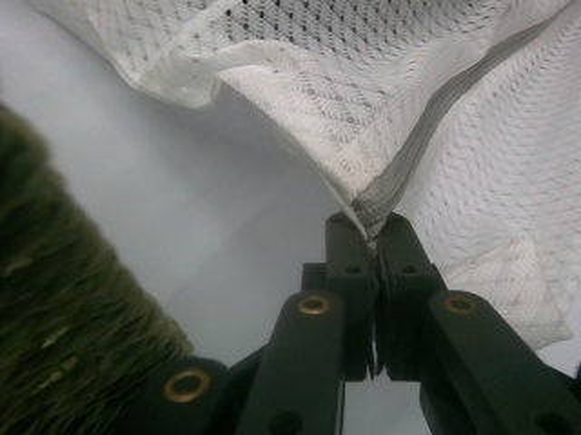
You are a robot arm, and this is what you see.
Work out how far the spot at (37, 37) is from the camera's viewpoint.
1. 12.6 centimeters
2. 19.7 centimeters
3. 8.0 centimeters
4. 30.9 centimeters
2. 19.7 centimeters
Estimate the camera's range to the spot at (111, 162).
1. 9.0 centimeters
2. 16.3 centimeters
2. 16.3 centimeters
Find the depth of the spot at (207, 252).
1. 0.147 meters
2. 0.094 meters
1. 0.147 meters
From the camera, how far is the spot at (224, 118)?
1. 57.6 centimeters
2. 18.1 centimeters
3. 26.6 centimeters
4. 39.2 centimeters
2. 18.1 centimeters
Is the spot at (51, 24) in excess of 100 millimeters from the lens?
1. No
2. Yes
2. Yes
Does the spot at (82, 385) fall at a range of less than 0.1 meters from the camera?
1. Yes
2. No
1. Yes
